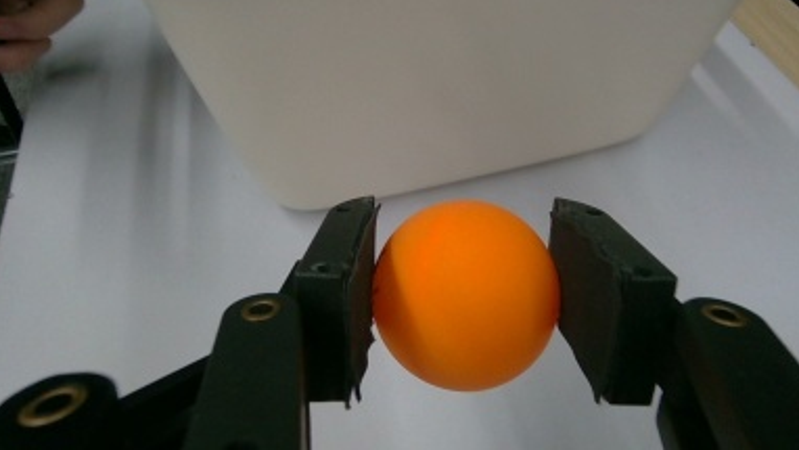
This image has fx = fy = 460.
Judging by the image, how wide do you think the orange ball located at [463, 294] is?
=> 1.4in.
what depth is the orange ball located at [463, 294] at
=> 3.2in.
